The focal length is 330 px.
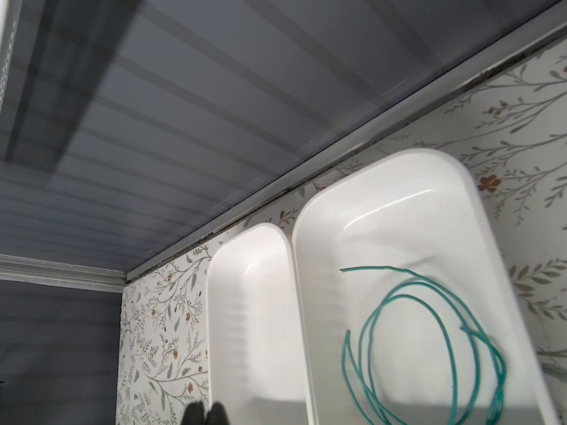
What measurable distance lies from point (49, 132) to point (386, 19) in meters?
0.368

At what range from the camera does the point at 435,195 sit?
0.339 m

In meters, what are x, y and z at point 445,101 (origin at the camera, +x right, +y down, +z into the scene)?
(0.149, -0.099, 0.370)

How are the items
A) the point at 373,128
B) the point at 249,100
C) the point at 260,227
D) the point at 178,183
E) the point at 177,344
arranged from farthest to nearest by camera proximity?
the point at 177,344 → the point at 178,183 → the point at 373,128 → the point at 260,227 → the point at 249,100

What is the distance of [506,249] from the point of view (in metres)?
0.304

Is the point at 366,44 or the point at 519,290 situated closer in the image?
the point at 519,290

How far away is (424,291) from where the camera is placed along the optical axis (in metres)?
0.330

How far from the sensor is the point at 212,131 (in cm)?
40.1

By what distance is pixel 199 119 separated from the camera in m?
0.378

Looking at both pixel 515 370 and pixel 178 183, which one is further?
pixel 178 183

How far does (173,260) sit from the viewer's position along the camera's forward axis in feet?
2.155

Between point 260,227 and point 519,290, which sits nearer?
point 519,290

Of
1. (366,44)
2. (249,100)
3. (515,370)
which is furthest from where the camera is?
(249,100)

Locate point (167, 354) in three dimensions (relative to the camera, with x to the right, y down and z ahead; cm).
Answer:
(-22.8, 26.1, 59.4)

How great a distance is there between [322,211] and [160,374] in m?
0.474

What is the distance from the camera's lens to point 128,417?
645mm

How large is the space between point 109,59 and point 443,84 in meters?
0.327

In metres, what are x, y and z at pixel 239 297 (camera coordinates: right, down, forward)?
(-0.067, 0.116, 0.469)

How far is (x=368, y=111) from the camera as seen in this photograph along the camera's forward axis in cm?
42.4

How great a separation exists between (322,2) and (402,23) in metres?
0.079

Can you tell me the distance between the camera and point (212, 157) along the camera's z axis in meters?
0.449

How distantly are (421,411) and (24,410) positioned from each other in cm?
78.0

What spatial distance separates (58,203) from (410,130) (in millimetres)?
515
